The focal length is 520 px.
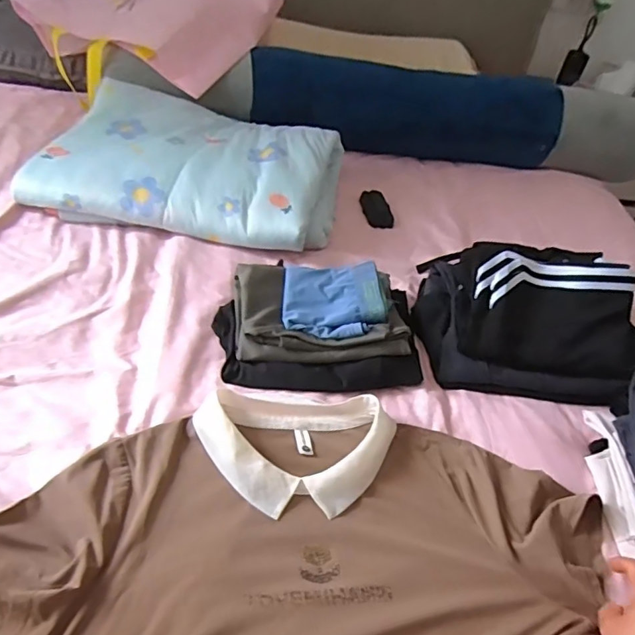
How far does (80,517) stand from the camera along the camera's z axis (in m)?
0.507

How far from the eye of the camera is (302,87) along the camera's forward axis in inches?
47.58

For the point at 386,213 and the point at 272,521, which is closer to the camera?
the point at 272,521

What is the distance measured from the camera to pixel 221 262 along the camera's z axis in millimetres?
869

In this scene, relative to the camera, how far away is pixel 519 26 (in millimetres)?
1712

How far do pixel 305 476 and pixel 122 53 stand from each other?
0.959 metres

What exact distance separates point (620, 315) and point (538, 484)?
300 millimetres

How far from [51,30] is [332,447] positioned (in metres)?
1.090

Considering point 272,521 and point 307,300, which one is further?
point 307,300

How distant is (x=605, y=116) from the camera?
1200mm

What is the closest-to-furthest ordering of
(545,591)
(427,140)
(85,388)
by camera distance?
1. (545,591)
2. (85,388)
3. (427,140)

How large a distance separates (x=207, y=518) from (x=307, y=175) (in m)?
0.610

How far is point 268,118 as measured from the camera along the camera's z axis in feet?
3.925

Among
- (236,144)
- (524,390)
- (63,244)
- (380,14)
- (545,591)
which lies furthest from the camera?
(380,14)

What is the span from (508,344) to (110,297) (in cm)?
58.1

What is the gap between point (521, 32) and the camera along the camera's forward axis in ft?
5.662

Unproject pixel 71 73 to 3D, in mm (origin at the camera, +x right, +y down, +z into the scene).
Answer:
(-567, -550, 1264)

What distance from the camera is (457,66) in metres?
1.520

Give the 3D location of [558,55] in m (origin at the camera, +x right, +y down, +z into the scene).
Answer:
(0.789, -0.844, 1.855)

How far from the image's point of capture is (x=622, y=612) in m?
0.483

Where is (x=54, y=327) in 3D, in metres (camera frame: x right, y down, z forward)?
(-0.361, 0.017, 0.712)

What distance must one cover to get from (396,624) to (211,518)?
21.2 centimetres

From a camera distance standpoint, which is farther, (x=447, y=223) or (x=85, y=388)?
(x=447, y=223)
